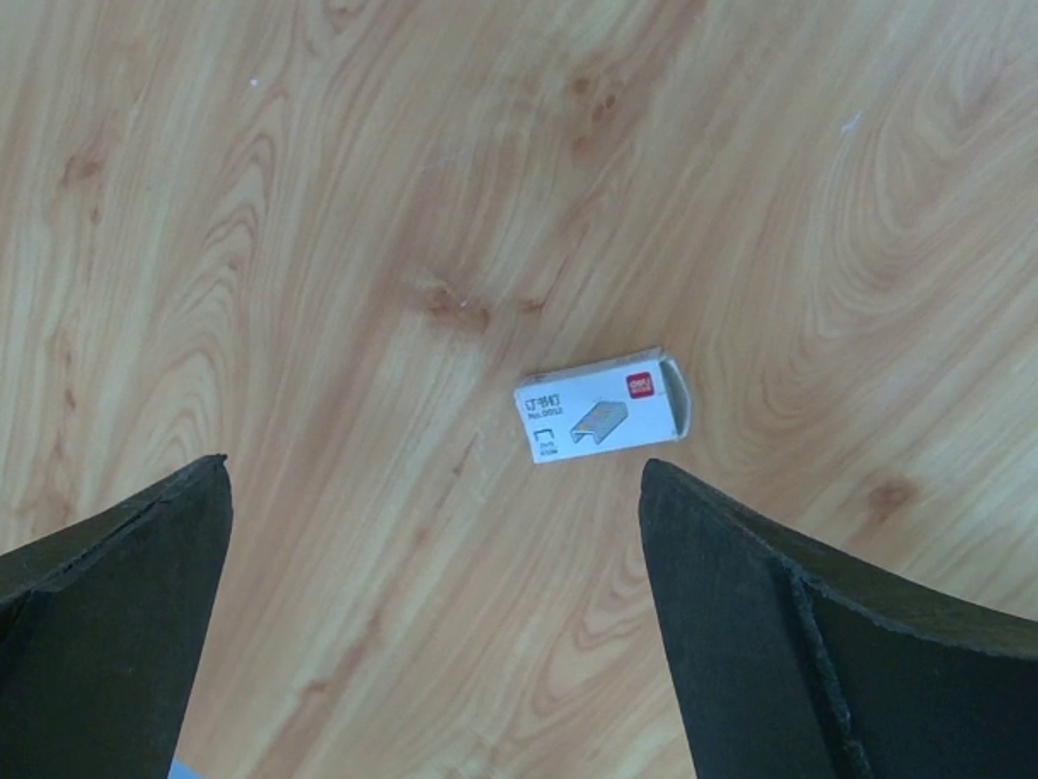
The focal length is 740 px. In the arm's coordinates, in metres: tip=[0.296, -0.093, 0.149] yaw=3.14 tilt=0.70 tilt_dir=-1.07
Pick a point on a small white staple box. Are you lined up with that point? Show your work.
Small white staple box: at (605, 406)
Where the gripper would land if it went straight down: (576, 336)
Error right in the picture ~ 0.015 m
Error up in the picture ~ -0.020 m
Picture right, in the arm's axes = (cos(yaw), sin(yaw)) = (cos(3.14), sin(3.14)) = (-1.000, 0.002)
Picture up, in the arm's axes = (-sin(yaw), cos(yaw)) = (-0.002, -1.000)
Move = error right * picture right + error up * picture up = 0.015 * (-1.000, 0.002) + (-0.020) * (-0.002, -1.000) = (-0.015, 0.020) m
New position = tip + move = (0.296, -0.093) + (-0.015, 0.020) = (0.281, -0.073) m
Length of the move = sqrt((-0.015)**2 + 0.020**2) = 0.025 m
Lined up (within 0.02 m)? 0.025 >= 0.02, so no
